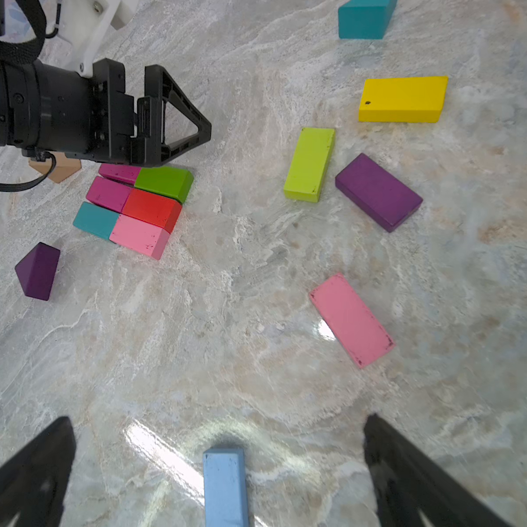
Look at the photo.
Any idea how wide the loose pink brick seen at (351,320) is? Give it in cm. Leave out the unit.
3.0
Distance of the loose pink brick seen at (351,320) from the lens? Give it in cm. Leave out the unit.
21.2
From this vantage point, how far off is the blue brick seen at (224,486)? Give it in cm. Leave out the unit.
21.1
